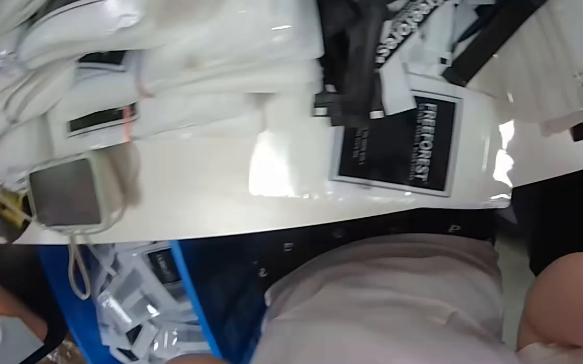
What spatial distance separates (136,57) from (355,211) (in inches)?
8.69

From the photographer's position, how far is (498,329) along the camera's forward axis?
0.958 feet

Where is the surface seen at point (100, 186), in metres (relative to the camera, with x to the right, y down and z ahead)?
(-0.193, 0.008, 0.284)

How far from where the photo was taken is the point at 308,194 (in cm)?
28.9

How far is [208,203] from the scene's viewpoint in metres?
0.314

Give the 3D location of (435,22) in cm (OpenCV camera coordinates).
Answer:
(11.6, -12.8, 21.8)

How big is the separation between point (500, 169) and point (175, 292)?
58.3 cm

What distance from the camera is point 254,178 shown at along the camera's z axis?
0.298 metres

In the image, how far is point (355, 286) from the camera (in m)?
0.323

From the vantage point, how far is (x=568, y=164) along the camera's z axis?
0.794ft

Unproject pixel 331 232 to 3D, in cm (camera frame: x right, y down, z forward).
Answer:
(5.2, 6.7, 41.7)

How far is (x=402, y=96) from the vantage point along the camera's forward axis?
24.6 cm

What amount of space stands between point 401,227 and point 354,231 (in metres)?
0.060

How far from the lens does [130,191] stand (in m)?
0.322

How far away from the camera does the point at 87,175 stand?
0.272m

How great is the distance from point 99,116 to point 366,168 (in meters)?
0.256
